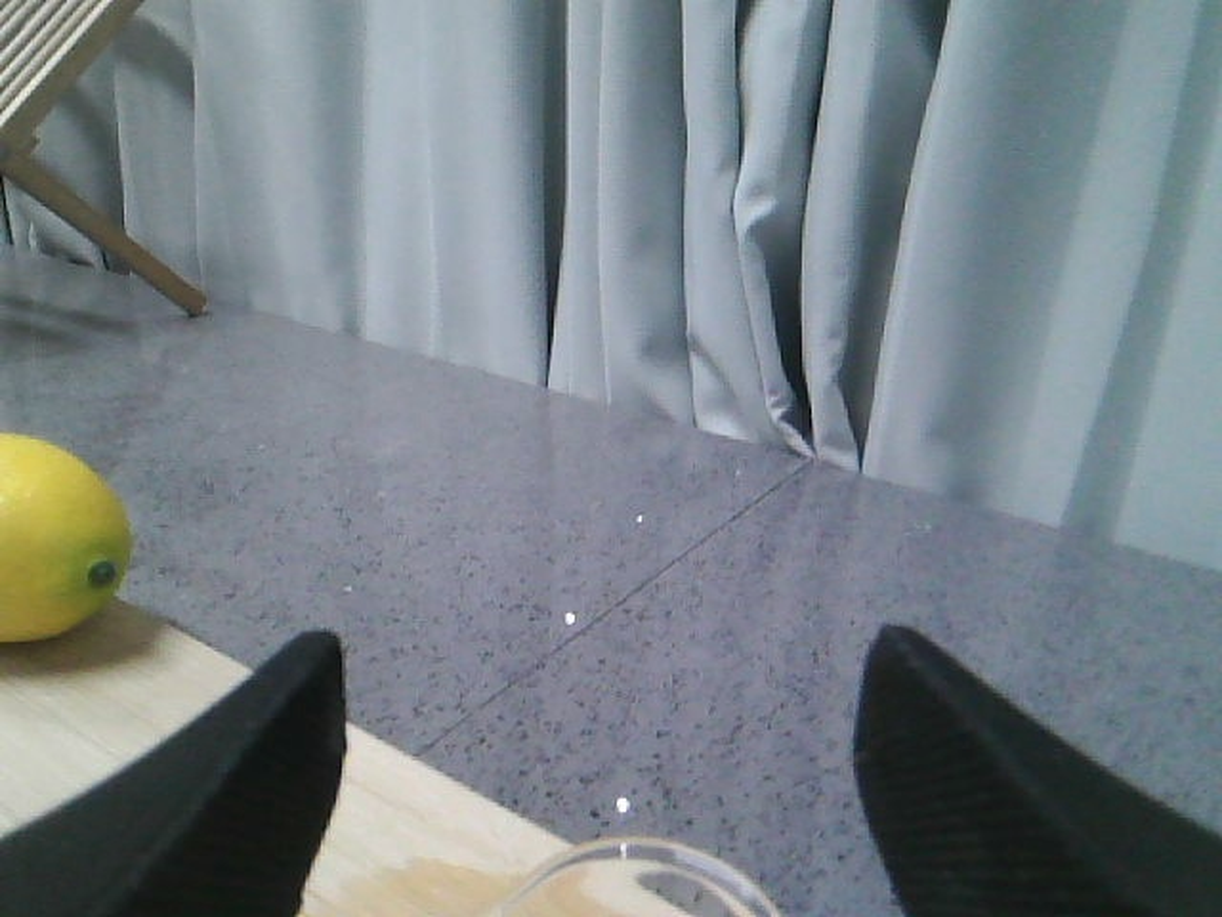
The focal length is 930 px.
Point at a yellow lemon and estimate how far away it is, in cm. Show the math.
Position in the image: (50, 533)
Opposite edges: (66, 449), (66, 631)
Span in the image = 631 - 449 = 182 px
True span ≈ 5.7 cm
Depth = focal length × true span / span in the image = 930 × 5.7 / 182 = 29.1 cm
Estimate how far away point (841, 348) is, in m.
0.520
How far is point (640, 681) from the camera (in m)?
0.338
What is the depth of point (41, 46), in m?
0.691
